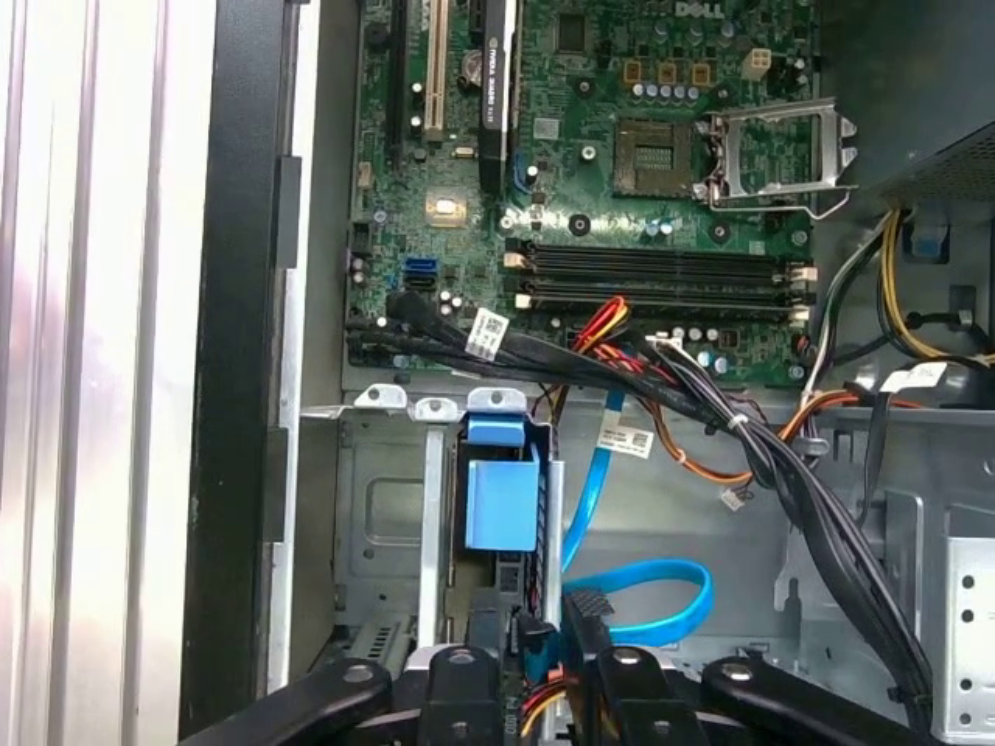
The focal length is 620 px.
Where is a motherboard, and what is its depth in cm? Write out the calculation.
Pixel: (565, 156)
Opposite edges: (355, 168), (810, 195)
Apparent span = sqrt((810 - 355)**2 + (195 - 168)**2) = 456 px
Actual span ~ 23.8 cm
Depth = focal length * actual span / apparent span = 620 * 23.8 / 456 = 32.4 cm
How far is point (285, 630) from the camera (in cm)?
17.1
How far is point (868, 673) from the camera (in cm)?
27.4
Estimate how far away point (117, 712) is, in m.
0.335
